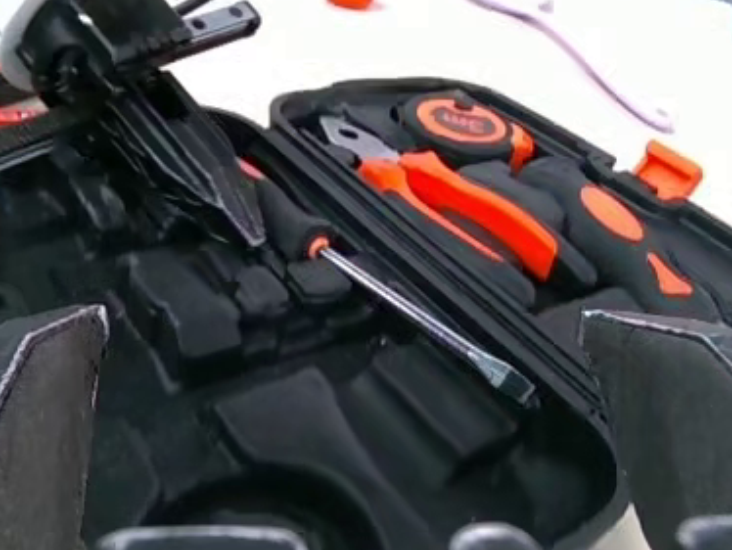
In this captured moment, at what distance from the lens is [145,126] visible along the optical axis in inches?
10.90

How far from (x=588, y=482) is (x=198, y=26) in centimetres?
20.6

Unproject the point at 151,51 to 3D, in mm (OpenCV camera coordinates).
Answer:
(-74, -77, 265)

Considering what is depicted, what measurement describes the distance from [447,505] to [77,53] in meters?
0.193

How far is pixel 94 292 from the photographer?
248 millimetres

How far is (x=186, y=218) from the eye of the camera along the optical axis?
0.908ft

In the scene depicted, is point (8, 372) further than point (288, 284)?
No

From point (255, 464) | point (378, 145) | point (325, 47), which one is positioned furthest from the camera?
point (325, 47)

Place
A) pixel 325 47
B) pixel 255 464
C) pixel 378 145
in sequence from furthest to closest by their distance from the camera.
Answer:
pixel 325 47 → pixel 378 145 → pixel 255 464

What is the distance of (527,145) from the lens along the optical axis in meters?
0.377

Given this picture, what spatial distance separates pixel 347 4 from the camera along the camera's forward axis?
1.966 feet

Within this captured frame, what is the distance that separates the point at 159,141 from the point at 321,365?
0.106 m

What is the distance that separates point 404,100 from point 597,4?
1.300ft

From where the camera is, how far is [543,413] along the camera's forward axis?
228 mm

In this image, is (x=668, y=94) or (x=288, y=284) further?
(x=668, y=94)

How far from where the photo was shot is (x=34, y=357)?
2.89 inches

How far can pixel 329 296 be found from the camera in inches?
9.95

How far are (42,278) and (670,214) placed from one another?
10.24 inches

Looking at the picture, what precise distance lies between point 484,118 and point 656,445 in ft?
1.051

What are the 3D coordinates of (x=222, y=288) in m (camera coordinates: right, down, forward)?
(-0.047, 0.004, 0.247)

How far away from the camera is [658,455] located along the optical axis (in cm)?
8.5

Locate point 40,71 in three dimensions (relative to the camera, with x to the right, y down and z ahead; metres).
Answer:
(-0.118, -0.074, 0.271)

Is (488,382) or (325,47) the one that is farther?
(325,47)
